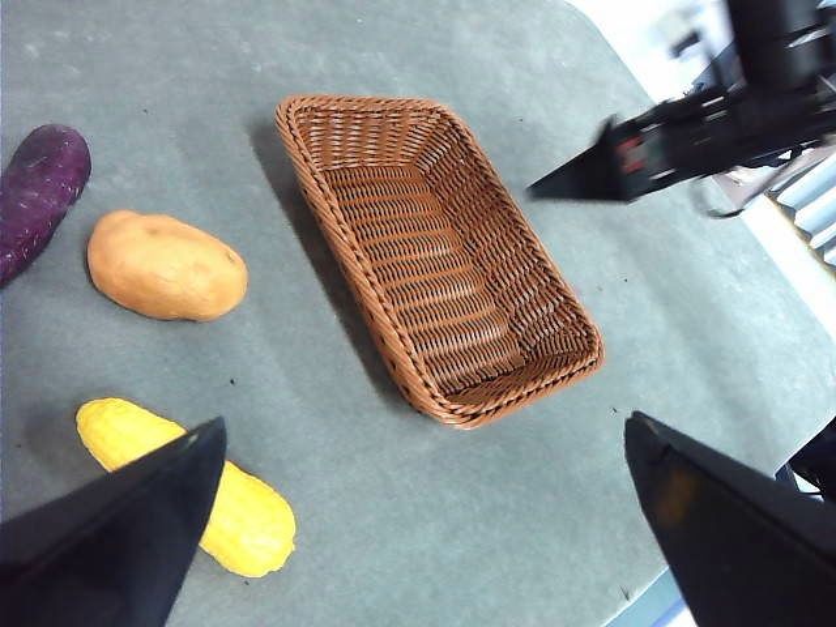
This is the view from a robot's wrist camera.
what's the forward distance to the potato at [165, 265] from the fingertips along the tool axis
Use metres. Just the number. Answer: 0.225
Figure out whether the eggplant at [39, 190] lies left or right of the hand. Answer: left
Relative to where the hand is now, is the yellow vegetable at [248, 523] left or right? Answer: left
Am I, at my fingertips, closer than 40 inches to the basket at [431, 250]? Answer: yep
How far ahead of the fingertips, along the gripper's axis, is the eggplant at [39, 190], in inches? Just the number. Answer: 9.8
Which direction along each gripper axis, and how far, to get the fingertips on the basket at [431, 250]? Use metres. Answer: 0.003 right, then 0.060 down, then 0.404 forward
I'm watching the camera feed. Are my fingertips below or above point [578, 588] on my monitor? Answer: above
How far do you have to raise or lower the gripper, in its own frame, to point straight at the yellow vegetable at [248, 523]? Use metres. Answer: 0.137 down
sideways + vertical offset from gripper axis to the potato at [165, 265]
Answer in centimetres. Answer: 15.5 left, then 2.4 down
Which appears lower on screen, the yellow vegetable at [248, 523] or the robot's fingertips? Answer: the yellow vegetable at [248, 523]
